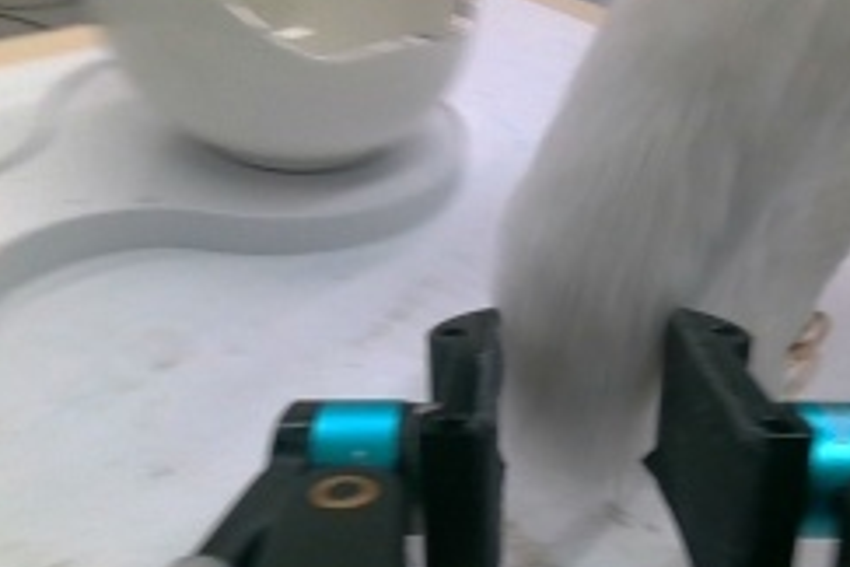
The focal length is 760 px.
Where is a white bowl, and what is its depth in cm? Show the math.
Pixel: (327, 64)
Opposite edges: (120, 59), (456, 59)
Apparent size = 456 - 120 = 336 px
Physical size ~ 11.2 cm
Distance from the camera = focal length * physical size / apparent size = 760 * 11.2 / 336 = 25.3 cm
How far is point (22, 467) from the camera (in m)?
0.190
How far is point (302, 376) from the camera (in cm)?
23.1
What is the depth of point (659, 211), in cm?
11.8
